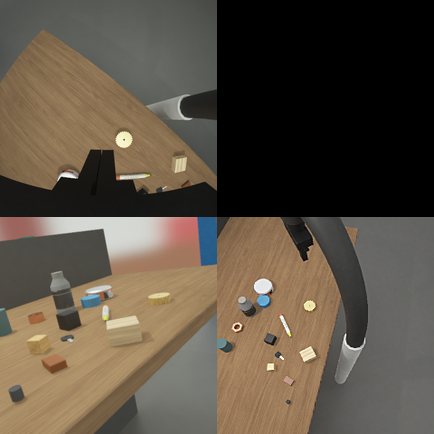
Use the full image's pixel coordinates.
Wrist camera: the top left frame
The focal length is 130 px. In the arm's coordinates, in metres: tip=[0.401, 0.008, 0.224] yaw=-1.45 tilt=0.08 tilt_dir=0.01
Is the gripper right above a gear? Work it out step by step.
Gear: pixel (125, 141)
Where the gripper would land: (105, 131)
Error right in the picture ≈ 0.059 m
Error up in the picture ≈ -0.029 m
Picture right, in the arm's axes = (cos(yaw), sin(yaw)) = (cos(-1.45), sin(-1.45)) = (0.121, -0.993)
Picture up, in the arm's axes = (-sin(yaw), cos(yaw)) = (0.993, 0.121)
Move = error right × picture right + error up × picture up = 0.059 × (0.121, -0.993) + (-0.029) × (0.993, 0.121) = (-0.022, -0.062) m
Goal = tip + move = (0.401, 0.008) + (-0.022, -0.062) = (0.379, -0.054) m
Distance to move = √((-0.022)² + (-0.062)²) = 0.066 m
Lined up (within 0.02 m)? 0.066 ≥ 0.02, so no
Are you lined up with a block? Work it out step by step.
Block: pixel (178, 163)
Where the gripper would land: (105, 131)
Error right in the picture ≈ 0.249 m
Error up in the picture ≈ -0.116 m
Picture right, in the arm's axes = (cos(yaw), sin(yaw)) = (cos(-1.45), sin(-1.45)) = (0.121, -0.993)
Picture up, in the arm's axes = (-sin(yaw), cos(yaw)) = (0.993, 0.121)
Move = error right × picture right + error up × picture up = 0.249 × (0.121, -0.993) + (-0.116) × (0.993, 0.121) = (-0.085, -0.261) m
Goal = tip + move = (0.401, 0.008) + (-0.085, -0.261) = (0.316, -0.253) m
Distance to move = √((-0.085)² + (-0.261)²) = 0.274 m
Lined up (within 0.02 m)? 0.274 ≥ 0.02, so no
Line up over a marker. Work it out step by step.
Marker: pixel (132, 176)
Where the gripper would land: (105, 131)
Error right in the picture ≈ 0.087 m
Error up in the picture ≈ -0.152 m
Picture right, in the arm's axes = (cos(yaw), sin(yaw)) = (cos(-1.45), sin(-1.45)) = (0.121, -0.993)
Picture up, in the arm's axes = (-sin(yaw), cos(yaw)) = (0.993, 0.121)
Move = error right × picture right + error up × picture up = 0.087 × (0.121, -0.993) + (-0.152) × (0.993, 0.121) = (-0.140, -0.105) m
Goal = tip + move = (0.401, 0.008) + (-0.140, -0.105) = (0.261, -0.097) m
Distance to move = √((-0.140)² + (-0.105)²) = 0.175 m
Lined up to begin with (within 0.02 m)? 0.175 ≥ 0.02, so no
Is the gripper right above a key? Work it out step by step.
Key: pixel (160, 189)
Where the gripper would land: (105, 131)
Error right in the picture ≈ 0.205 m
Error up in the picture ≈ -0.228 m
Picture right, in the arm's axes = (cos(yaw), sin(yaw)) = (cos(-1.45), sin(-1.45)) = (0.121, -0.993)
Picture up, in the arm's axes = (-sin(yaw), cos(yaw)) = (0.993, 0.121)
Move = error right × picture right + error up × picture up = 0.205 × (0.121, -0.993) + (-0.228) × (0.993, 0.121) = (-0.202, -0.231) m
Goal = tip + move = (0.401, 0.008) + (-0.202, -0.231) = (0.199, -0.223) m
Distance to move = √((-0.202)² + (-0.231)²) = 0.307 m
Lined up (within 0.02 m)? 0.307 ≥ 0.02, so no
